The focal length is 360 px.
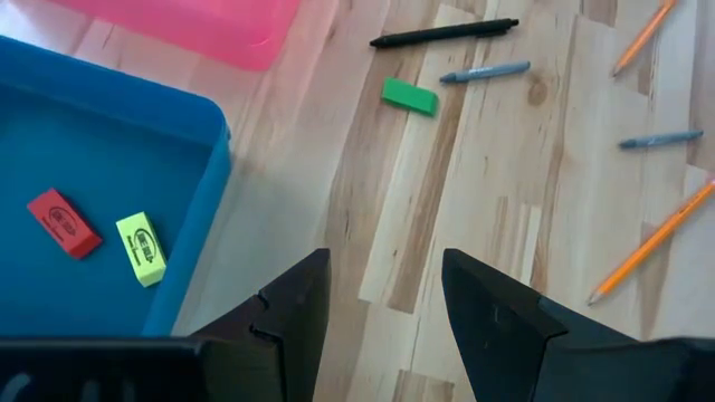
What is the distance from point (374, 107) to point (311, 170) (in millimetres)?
77

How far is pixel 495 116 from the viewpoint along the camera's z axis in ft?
1.049

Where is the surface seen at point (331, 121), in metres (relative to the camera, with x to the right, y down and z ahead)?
(-0.024, -0.069, 0.299)

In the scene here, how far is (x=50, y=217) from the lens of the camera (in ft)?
0.805

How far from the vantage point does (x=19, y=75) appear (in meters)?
0.255

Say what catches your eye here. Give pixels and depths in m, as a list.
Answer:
- yellow-green eraser (141, 246): 0.250 m
- red eraser (63, 221): 0.246 m

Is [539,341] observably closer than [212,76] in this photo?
Yes

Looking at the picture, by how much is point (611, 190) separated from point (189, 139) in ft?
1.181

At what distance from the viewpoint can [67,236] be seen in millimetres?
244

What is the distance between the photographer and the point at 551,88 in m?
0.334

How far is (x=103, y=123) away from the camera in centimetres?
27.1

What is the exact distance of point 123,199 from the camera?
0.263 meters

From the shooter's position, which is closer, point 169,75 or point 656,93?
point 169,75

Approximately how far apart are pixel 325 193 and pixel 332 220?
22 millimetres

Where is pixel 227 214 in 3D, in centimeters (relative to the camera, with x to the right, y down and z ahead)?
(-10.0, 0.8, 27.2)

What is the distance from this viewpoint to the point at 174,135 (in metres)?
0.276

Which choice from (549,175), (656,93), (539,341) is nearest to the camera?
(539,341)

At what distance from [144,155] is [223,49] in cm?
10.2
